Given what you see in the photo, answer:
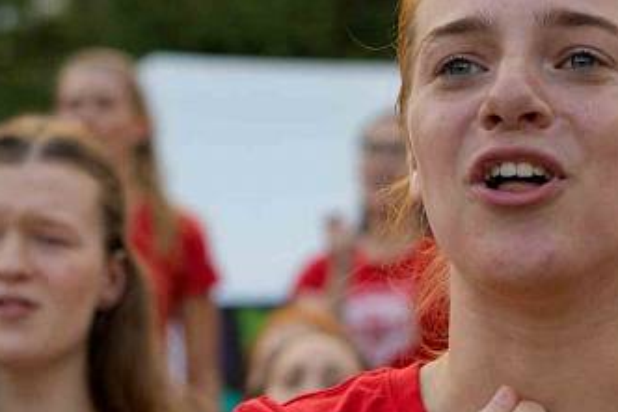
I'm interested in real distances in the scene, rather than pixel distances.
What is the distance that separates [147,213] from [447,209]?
3715 millimetres

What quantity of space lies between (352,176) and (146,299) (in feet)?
22.2

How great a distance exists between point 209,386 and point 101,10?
13.9 metres

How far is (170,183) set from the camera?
979 cm

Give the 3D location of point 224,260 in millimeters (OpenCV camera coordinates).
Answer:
(-394, 251, 9326)

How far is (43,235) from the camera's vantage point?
3.28m

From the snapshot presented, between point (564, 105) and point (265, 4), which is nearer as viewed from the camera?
point (564, 105)

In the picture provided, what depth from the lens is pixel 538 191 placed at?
191cm

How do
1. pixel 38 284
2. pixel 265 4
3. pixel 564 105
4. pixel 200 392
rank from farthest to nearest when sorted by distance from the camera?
pixel 265 4 > pixel 200 392 > pixel 38 284 > pixel 564 105

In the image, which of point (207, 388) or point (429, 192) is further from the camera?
point (207, 388)

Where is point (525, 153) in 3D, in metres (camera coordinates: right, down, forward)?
(0.21, -0.05, 1.92)

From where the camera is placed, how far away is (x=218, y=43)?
61.3 feet

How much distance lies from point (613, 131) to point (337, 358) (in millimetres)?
2749

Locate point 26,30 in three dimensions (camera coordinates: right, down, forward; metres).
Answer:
(-2.80, -1.73, 19.93)

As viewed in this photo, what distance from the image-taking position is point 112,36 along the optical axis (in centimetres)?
1890

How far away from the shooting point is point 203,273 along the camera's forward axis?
5.85 meters

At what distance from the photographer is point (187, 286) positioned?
19.0 ft

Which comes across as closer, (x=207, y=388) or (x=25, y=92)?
(x=207, y=388)

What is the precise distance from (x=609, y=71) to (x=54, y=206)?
1.52 meters

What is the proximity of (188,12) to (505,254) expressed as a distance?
55.7 ft

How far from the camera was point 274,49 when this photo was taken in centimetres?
1868

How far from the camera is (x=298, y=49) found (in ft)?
61.9

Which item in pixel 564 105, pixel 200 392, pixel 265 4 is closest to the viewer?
pixel 564 105
